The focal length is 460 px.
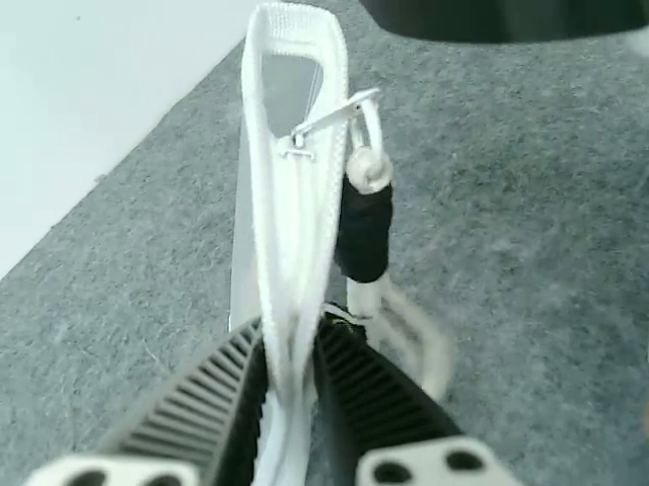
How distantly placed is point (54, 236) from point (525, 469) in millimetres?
496

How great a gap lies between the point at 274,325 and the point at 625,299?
23.5 centimetres

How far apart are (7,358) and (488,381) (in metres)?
0.406

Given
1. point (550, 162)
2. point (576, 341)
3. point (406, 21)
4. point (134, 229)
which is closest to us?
point (406, 21)

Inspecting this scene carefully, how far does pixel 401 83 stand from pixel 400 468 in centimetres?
43.7

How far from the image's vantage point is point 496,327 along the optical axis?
278 mm

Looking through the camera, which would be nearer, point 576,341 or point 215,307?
point 576,341

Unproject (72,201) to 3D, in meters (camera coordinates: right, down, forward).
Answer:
(-0.292, -0.050, 0.533)

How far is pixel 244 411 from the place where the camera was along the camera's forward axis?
0.314 feet

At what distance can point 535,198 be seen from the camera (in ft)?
1.057

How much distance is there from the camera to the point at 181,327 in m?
0.363

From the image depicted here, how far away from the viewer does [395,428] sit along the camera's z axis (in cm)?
8.3

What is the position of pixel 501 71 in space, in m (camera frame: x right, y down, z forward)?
(0.159, -0.157, 0.415)

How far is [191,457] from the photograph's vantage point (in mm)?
79

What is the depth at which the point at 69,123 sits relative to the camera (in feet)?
1.673

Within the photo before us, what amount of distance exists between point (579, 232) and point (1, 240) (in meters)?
0.539

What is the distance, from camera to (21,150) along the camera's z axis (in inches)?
18.88

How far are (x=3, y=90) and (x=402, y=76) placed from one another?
1.298 feet

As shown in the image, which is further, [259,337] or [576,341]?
[576,341]

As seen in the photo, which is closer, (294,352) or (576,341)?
(294,352)

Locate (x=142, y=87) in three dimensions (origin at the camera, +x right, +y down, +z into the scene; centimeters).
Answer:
(-22.4, -19.4, 56.6)

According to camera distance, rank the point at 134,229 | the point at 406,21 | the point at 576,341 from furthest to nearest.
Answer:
1. the point at 134,229
2. the point at 576,341
3. the point at 406,21

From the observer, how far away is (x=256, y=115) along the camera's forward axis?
13.1 centimetres
